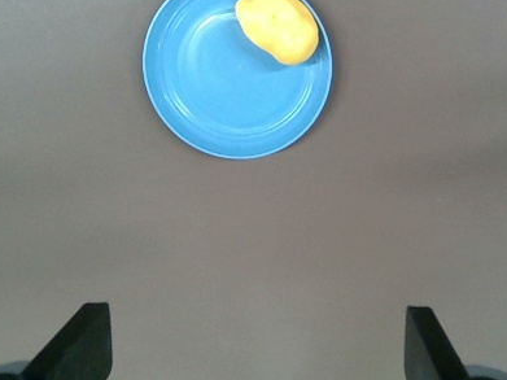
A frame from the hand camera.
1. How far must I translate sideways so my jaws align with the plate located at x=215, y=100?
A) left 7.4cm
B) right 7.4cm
A)
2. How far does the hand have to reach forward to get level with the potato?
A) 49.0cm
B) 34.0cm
B)
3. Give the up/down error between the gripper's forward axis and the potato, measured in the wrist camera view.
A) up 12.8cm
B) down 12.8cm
A)
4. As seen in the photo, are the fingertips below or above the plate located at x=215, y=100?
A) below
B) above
A)
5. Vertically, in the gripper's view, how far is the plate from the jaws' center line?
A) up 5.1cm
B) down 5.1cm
A)
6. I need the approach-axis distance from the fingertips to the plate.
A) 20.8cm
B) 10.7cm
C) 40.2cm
C)
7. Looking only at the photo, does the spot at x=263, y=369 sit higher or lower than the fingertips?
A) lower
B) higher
A)
